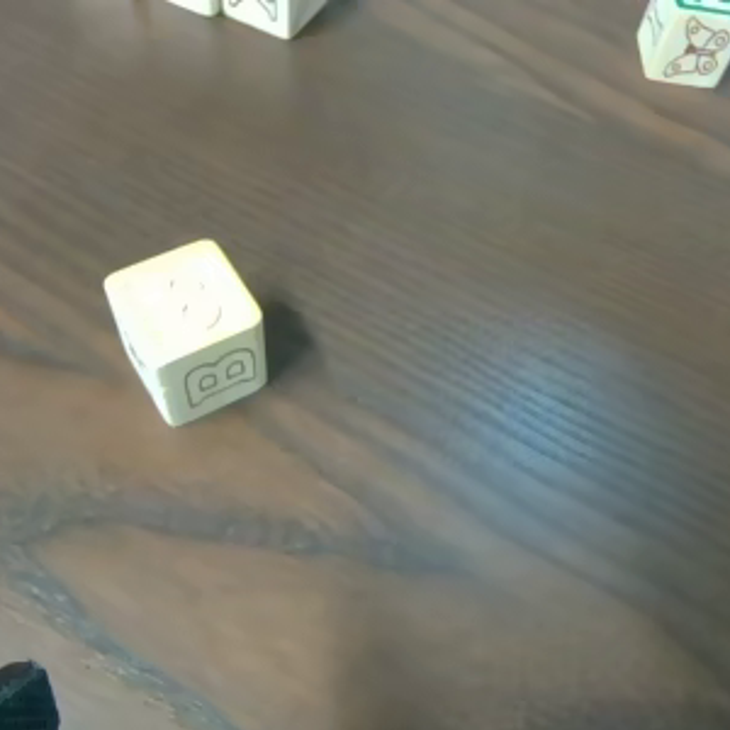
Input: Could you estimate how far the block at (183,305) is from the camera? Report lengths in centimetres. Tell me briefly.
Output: In camera coordinates, the block at (183,305) has a depth of 19.0 cm.
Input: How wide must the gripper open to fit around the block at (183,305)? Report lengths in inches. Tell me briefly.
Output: The block at (183,305) has a width of 1.3 in.
